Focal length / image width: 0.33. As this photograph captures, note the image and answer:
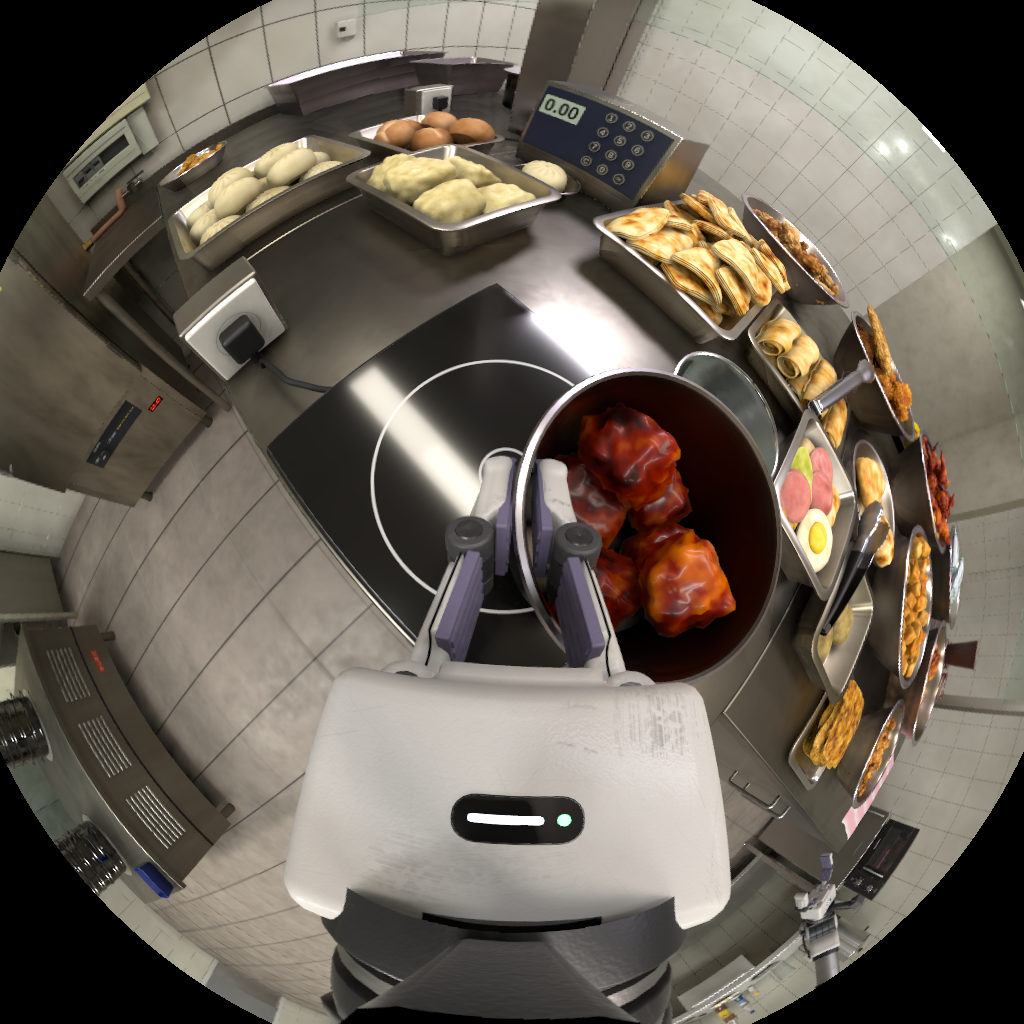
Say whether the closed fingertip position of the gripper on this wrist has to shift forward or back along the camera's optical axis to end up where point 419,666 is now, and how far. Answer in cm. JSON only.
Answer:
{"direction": "back", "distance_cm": 6.9}

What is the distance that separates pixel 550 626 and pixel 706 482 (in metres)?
0.14

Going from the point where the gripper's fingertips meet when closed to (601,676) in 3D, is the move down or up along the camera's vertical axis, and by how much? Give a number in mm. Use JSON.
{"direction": "down", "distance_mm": 36}

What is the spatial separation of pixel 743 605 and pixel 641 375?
0.403 feet

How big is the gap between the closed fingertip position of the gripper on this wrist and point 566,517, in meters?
0.03

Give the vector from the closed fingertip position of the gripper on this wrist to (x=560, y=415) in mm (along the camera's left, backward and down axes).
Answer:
(-14, 7, -34)

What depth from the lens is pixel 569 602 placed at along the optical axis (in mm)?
93

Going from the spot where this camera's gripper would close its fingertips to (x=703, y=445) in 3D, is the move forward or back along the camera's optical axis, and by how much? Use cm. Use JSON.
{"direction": "forward", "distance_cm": 3.2}

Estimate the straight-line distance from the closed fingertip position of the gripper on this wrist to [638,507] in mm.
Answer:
65

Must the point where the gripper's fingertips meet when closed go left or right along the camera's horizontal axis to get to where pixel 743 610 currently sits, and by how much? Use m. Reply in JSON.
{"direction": "right", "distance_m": 0.110}

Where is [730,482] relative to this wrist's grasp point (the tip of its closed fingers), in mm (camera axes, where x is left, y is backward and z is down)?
(-118, -28, -12)

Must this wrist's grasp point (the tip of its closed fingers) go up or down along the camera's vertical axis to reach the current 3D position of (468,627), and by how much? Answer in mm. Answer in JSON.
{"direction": "down", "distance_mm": 37}

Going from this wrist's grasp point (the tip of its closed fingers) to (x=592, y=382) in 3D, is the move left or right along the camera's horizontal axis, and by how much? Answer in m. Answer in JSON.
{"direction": "right", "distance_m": 0.028}

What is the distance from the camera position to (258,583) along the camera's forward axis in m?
1.01

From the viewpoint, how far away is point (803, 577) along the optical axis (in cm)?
29.5

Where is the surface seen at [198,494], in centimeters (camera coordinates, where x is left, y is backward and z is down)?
(132.6, -100.8, -7.4)

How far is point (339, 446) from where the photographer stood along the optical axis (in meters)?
0.21

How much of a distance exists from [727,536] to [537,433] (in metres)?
0.13

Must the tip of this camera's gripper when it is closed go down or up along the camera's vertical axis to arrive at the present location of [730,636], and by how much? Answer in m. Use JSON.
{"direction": "down", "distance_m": 0.063}

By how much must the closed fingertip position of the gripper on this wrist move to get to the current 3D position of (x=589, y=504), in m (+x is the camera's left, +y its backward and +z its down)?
(-0.035, -0.036, 0.000)
